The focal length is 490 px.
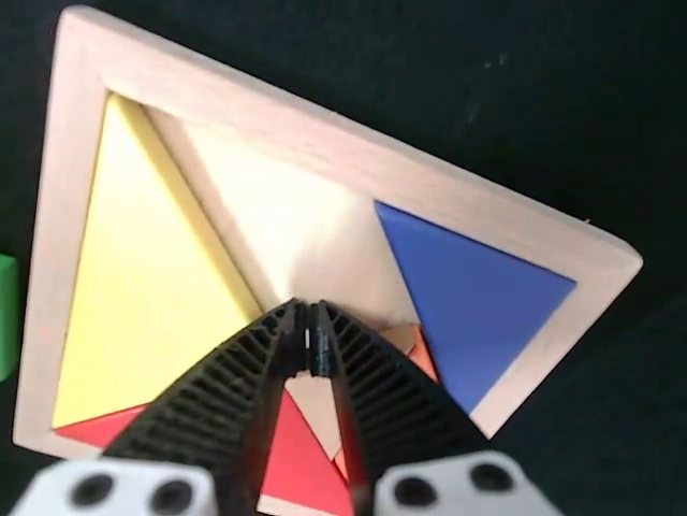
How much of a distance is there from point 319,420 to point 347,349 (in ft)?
0.127

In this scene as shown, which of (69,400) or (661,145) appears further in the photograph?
(69,400)

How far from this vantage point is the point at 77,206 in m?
0.105

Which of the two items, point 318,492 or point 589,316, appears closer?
point 589,316

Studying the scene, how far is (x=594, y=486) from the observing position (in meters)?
0.161

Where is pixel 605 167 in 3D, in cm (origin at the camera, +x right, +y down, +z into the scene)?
(5.7, -1.8, 10.4)

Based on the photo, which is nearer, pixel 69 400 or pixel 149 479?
pixel 149 479

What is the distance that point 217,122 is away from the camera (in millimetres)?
96

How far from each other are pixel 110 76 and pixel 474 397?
0.376 feet

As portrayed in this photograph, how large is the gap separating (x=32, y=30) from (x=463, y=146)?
0.089 meters

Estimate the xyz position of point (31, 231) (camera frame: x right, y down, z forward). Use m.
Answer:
(-0.074, -0.005, 0.118)

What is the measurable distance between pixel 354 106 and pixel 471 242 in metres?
0.039

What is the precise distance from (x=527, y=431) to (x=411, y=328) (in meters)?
0.059

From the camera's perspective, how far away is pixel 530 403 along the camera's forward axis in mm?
142

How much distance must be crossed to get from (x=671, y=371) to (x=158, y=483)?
133mm

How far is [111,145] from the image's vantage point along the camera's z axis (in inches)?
3.85

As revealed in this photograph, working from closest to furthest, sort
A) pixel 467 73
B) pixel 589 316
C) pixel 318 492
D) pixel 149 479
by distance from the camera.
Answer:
pixel 149 479 → pixel 467 73 → pixel 589 316 → pixel 318 492

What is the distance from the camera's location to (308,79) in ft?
0.318

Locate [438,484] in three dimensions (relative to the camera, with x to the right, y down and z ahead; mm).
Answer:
(15, 35, 74)

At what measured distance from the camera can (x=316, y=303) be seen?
12.2cm

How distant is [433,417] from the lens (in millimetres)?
89

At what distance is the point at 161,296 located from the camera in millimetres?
116

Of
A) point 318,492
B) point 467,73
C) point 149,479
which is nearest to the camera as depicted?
point 149,479
